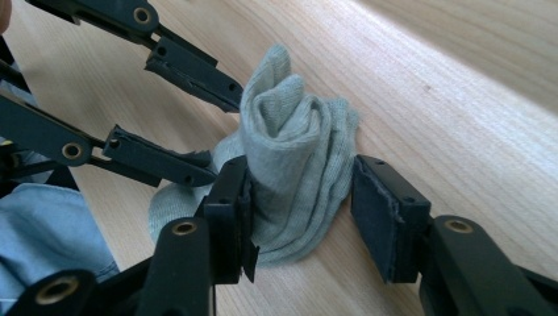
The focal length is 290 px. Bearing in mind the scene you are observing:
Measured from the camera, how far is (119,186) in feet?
0.508

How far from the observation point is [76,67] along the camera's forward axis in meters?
0.191

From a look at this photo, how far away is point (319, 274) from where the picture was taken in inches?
4.30

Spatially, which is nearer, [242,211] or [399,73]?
[242,211]

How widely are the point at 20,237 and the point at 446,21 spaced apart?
0.332m

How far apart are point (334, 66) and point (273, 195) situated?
73mm

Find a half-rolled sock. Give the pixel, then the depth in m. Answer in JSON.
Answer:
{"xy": [296, 165], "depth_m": 0.077}

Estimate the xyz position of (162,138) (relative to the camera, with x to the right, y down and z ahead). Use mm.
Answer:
(-61, -11, 152)

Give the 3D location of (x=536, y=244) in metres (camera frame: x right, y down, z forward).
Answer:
(0.081, 0.027, 0.089)

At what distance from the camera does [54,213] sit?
26.5 cm

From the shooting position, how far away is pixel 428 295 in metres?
0.064

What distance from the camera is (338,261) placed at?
0.108 metres

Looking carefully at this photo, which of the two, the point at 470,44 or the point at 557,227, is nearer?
the point at 557,227

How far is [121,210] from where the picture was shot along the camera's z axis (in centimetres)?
15.1

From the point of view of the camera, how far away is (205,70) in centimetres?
10.6

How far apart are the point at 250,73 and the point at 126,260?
0.369 ft

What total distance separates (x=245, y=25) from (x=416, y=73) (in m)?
0.088

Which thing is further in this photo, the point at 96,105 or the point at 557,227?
the point at 96,105
